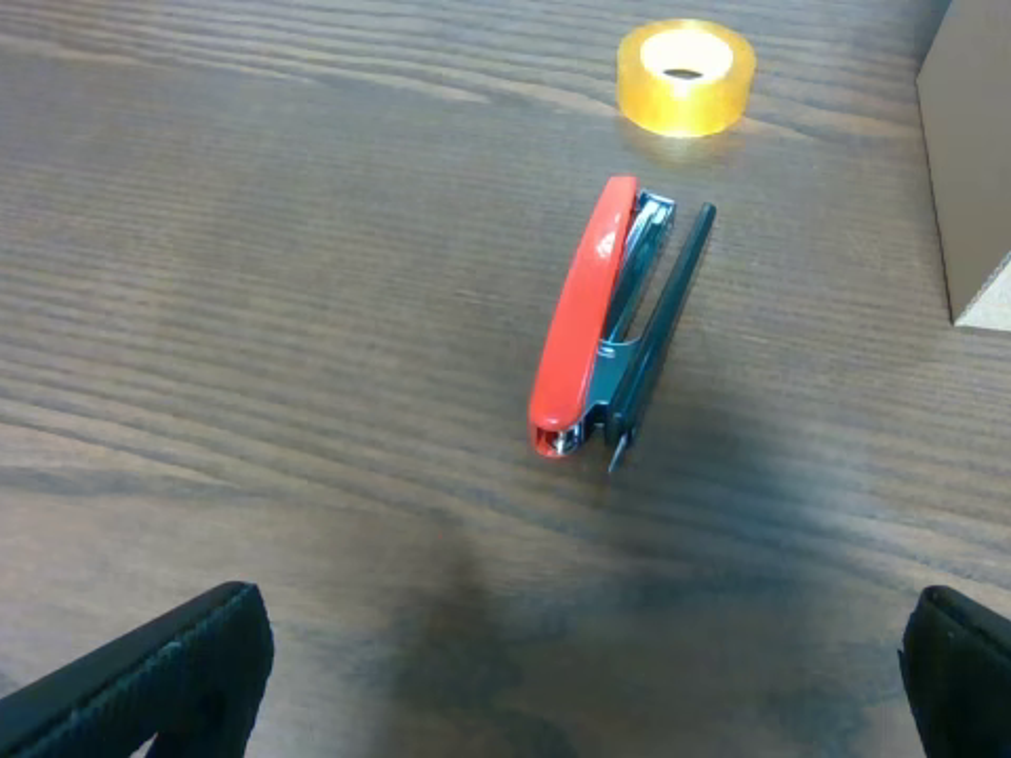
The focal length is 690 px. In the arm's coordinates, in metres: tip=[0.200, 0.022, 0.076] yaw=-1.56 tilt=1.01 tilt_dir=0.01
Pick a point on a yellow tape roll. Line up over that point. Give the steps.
Yellow tape roll: at (687, 60)
Spot straight below the gripper: (576, 701)
Error right in the image ≈ 0.045 m
Error up in the image ≈ 0.242 m
Image right, in the arm's axes = (cos(yaw), sin(yaw)) = (cos(-1.56), sin(-1.56)) = (0.011, -1.000)
Image up, in the arm's axes = (-sin(yaw), cos(yaw)) = (1.000, 0.011)
Move = error right × image right + error up × image up = 0.045 × (0.011, -1.000) + 0.242 × (1.000, 0.011) = (0.242, -0.042) m
Goal = tip + move = (0.200, 0.022) + (0.242, -0.042) = (0.442, -0.020) m
Distance to move = √(0.242² + (-0.042)²) = 0.246 m
Lined up to begin with (within 0.02 m)? 0.246 ≥ 0.02, so no
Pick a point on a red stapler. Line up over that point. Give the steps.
Red stapler: at (599, 371)
Spot straight below the gripper: (576, 701)
Error right in the image ≈ 0.006 m
Error up in the image ≈ 0.084 m
Image right, in the arm's axes = (cos(yaw), sin(yaw)) = (cos(-1.56), sin(-1.56)) = (0.011, -1.000)
Image up, in the arm's axes = (-sin(yaw), cos(yaw)) = (1.000, 0.011)
Move = error right × image right + error up × image up = 0.006 × (0.011, -1.000) + 0.084 × (1.000, 0.011) = (0.084, -0.005) m
Goal = tip + move = (0.200, 0.022) + (0.084, -0.005) = (0.284, 0.017) m
Distance to move = √(0.084² + (-0.005)²) = 0.084 m
Lined up to begin with (within 0.02 m)? 0.084 ≥ 0.02, so no
